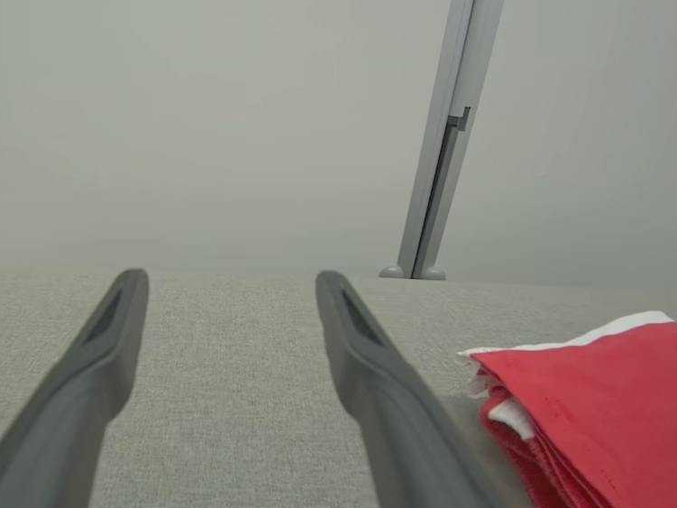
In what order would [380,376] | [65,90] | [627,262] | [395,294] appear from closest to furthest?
[380,376] → [395,294] → [65,90] → [627,262]

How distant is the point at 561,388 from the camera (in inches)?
9.44

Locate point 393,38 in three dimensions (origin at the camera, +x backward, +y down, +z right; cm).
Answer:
(-63.7, -29.9, 7.4)

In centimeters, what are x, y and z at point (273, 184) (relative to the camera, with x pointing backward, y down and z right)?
(-70.1, -11.1, -10.3)

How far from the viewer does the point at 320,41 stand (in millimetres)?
622

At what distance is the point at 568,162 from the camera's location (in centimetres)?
76.0

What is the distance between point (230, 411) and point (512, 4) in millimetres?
650

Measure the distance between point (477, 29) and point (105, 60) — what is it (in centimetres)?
52.4

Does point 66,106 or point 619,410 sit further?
point 66,106

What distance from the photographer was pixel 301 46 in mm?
621

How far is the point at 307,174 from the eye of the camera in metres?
0.701

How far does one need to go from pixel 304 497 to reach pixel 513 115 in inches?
25.62

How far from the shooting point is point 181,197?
0.686 metres

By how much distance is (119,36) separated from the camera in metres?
0.572

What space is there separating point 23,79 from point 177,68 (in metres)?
0.234

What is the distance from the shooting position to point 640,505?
0.641 feet

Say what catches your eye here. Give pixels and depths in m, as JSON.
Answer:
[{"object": "garment", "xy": [642, 429], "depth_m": 0.227}]

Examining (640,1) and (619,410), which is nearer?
(619,410)
